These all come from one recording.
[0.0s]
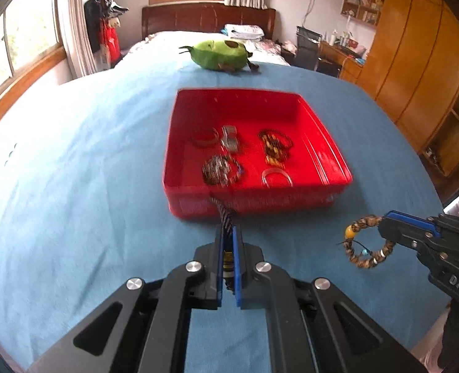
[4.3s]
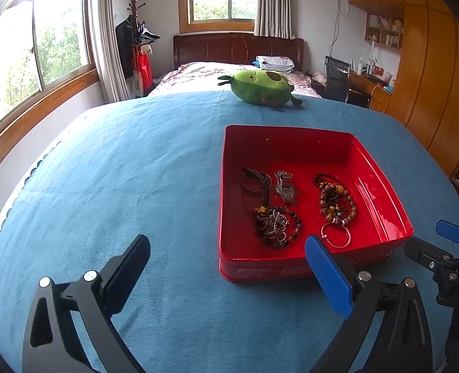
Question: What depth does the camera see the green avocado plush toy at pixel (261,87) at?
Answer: 48.4 centimetres.

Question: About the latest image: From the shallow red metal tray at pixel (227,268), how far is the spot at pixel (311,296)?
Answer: 11.0 centimetres.

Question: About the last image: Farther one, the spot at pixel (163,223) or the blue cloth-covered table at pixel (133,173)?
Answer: The blue cloth-covered table at pixel (133,173).

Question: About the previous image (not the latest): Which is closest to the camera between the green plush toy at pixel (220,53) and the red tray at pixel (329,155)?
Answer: The red tray.

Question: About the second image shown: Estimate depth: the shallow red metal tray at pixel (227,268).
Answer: 17.3 centimetres.

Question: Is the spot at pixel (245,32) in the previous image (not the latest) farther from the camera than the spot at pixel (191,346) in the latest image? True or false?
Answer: True.

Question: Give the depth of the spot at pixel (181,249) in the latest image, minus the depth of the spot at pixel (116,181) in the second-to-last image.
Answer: -4.3 centimetres.

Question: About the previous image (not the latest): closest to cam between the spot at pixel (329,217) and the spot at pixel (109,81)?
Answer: The spot at pixel (329,217).

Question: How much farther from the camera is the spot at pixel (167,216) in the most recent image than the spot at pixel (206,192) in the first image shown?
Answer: 5.1 centimetres.

